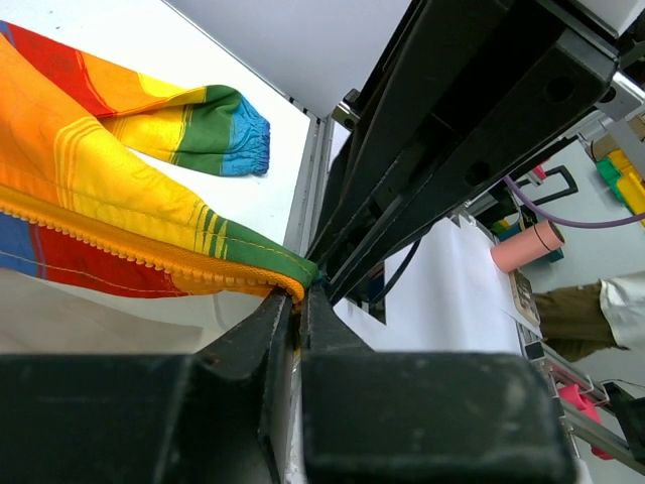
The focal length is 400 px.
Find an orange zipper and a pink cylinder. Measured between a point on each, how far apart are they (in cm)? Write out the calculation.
Orange zipper: at (182, 262), depth ≈ 14.5 cm
Pink cylinder: at (540, 239), depth ≈ 80.2 cm
Offset in the image plane ≈ 51.0 cm
Depth offset = 80.2 - 14.5 = 65.7 cm
Distance = √(offset in the image plane² + depth offset²) = √(51.0² + 65.7²) = 83.2 cm
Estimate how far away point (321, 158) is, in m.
0.605
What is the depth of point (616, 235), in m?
2.175
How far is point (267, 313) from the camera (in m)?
0.109
